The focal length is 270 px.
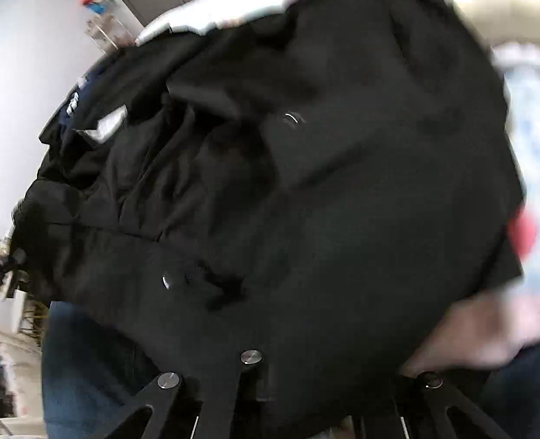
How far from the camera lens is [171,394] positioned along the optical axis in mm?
58

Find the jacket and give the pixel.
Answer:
[319,171]

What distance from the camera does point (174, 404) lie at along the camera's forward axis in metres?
0.06

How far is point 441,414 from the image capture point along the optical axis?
4.1 centimetres

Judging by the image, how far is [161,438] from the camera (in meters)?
0.04
